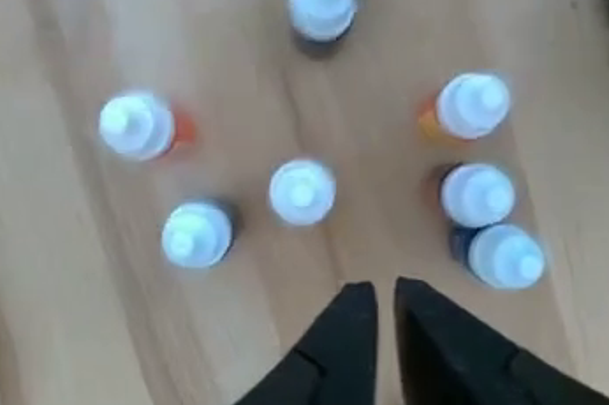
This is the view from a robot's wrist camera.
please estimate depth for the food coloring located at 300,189 Approximately 5.6 inches.
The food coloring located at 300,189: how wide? Approximately 0.7 inches.
